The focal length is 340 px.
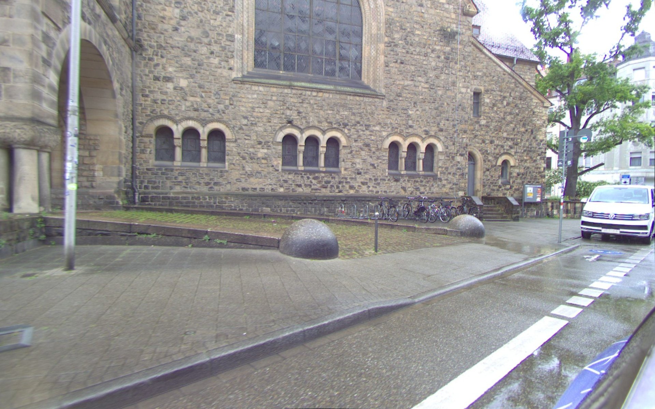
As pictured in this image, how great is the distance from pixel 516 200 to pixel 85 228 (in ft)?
59.8

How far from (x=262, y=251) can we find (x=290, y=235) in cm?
72

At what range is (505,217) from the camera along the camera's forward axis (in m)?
17.5

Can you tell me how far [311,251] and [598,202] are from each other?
36.8 ft

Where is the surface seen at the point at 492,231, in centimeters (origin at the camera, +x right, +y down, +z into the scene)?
(631, 111, 1266)

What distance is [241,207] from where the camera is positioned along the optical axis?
14.7 meters

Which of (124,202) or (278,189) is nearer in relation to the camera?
(124,202)

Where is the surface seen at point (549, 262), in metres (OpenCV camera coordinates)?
(5.12, 1.36, 7.65)

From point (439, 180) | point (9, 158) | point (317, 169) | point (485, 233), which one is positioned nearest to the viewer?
point (9, 158)

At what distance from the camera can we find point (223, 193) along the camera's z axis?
14.5 m

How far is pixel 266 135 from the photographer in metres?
15.1

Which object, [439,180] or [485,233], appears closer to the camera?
[485,233]

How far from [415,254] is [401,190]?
30.7 ft

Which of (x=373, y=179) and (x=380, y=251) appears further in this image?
(x=373, y=179)

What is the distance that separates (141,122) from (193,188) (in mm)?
3189

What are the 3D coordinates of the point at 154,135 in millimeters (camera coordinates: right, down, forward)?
(-7029, -2629, 14104)

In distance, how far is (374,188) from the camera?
16546 millimetres

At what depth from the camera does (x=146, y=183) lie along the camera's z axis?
13.8 metres

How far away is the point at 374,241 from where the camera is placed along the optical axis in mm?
9239

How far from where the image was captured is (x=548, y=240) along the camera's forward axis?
10.9 m

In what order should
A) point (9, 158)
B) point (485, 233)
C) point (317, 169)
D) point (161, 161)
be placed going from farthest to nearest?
point (317, 169) > point (161, 161) > point (485, 233) > point (9, 158)

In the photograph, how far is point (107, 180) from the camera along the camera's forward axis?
11893mm

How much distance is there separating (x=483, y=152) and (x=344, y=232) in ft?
42.4
